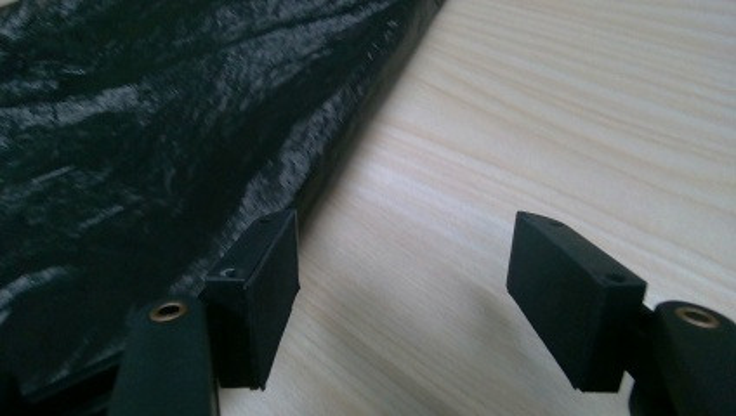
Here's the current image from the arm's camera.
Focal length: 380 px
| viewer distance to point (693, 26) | 16.7cm |
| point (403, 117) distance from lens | 16.0cm |
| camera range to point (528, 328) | 11.5cm |
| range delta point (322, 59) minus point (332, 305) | 5.3cm |
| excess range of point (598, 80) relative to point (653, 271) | 3.9cm |
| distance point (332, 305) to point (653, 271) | 10.4cm |
